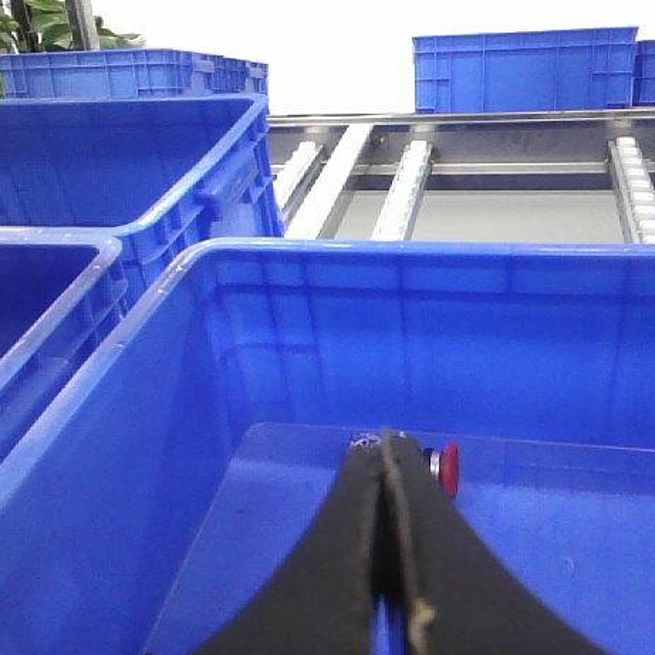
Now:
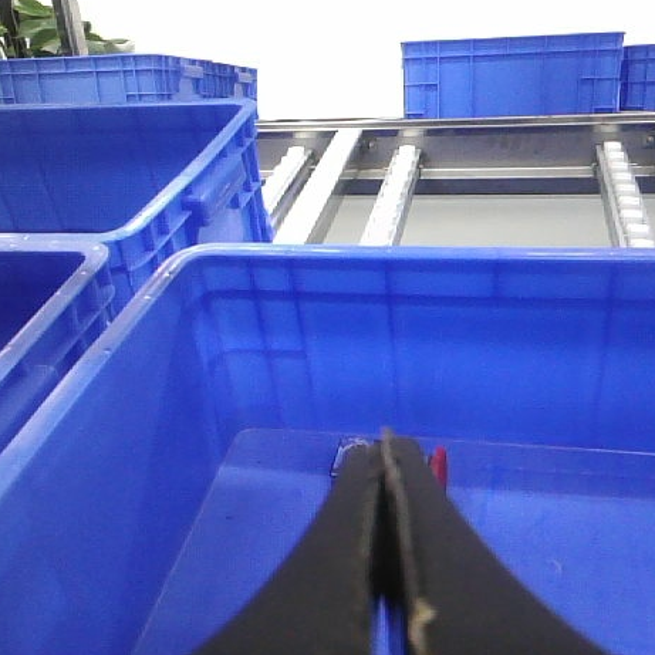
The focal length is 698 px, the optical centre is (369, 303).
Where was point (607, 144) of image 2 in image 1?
[620, 139]
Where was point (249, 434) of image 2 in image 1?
[261, 427]
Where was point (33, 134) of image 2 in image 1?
[46, 128]
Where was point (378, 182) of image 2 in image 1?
[390, 177]
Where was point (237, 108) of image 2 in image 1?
[249, 103]
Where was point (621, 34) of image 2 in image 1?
[635, 29]
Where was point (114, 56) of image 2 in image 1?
[125, 50]
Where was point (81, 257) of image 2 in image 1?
[95, 251]
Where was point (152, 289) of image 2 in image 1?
[165, 282]
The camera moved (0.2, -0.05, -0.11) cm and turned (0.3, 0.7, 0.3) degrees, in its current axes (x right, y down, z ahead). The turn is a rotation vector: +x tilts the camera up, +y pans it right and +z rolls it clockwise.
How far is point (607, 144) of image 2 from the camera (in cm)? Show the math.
Match in image 1: (620, 139)
Lens distortion: small
Without the rotation = (620, 139) rotated by (-0.3, -0.7, -0.3) degrees = (609, 142)
Parallax in x = 609 - 607 = 2 px, too small to triangulate
Estimated depth ≈ 104.7 cm
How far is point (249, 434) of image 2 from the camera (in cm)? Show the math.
Match in image 1: (261, 427)
Lens distortion: small
Without the rotation = (261, 427) rotated by (-0.3, -0.7, -0.3) degrees = (253, 432)
Parallax in x = 253 - 249 = 4 px, too small to triangulate
Estimated depth ≈ 54.5 cm
